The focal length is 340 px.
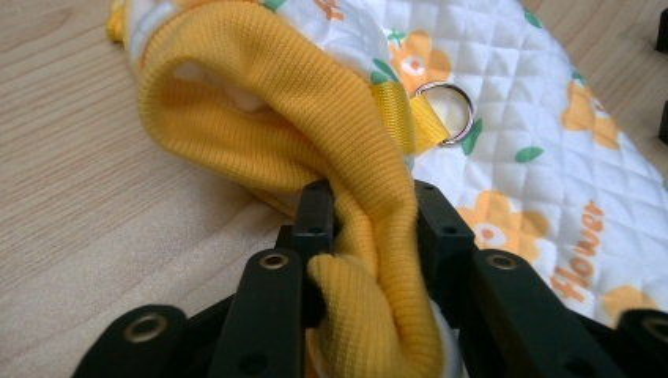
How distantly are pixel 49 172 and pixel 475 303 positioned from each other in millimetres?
128

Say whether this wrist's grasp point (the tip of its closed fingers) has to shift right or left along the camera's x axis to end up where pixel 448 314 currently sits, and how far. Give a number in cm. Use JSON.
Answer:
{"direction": "right", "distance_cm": 1.7}

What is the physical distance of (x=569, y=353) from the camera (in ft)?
0.16

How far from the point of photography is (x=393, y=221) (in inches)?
3.29

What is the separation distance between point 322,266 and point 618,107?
0.574 feet

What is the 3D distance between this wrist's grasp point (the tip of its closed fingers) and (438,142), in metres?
0.04

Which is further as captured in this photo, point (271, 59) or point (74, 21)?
point (74, 21)

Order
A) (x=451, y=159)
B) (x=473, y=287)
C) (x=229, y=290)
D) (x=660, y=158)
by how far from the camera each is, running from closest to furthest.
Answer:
(x=473, y=287) < (x=229, y=290) < (x=451, y=159) < (x=660, y=158)

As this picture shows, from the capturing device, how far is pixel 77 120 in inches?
4.58

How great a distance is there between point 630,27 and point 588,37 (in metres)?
0.03

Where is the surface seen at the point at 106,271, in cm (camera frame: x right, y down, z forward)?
(-6.6, 2.4, 9.8)

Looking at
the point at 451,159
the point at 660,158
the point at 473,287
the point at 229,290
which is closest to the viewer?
the point at 473,287

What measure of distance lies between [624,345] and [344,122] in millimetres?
66

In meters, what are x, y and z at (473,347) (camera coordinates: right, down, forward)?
(0.029, 0.033, 0.070)

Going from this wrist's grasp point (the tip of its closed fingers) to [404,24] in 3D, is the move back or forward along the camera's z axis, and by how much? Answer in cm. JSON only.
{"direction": "forward", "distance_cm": 2.0}

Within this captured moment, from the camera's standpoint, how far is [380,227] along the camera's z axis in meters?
0.09

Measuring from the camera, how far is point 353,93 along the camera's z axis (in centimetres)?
7.7

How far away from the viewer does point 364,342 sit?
0.06 m

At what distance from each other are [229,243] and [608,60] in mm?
208

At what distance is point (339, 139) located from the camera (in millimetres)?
79

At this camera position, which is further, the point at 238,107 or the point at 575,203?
the point at 575,203

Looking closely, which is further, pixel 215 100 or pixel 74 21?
pixel 74 21

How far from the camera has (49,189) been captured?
105 millimetres

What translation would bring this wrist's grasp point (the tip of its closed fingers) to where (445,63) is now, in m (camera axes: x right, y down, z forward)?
(0.033, -0.055, 0.016)

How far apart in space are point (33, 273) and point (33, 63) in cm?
7.8

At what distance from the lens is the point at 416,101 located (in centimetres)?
12.6

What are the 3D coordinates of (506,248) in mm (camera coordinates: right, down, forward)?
(55, 19, 108)
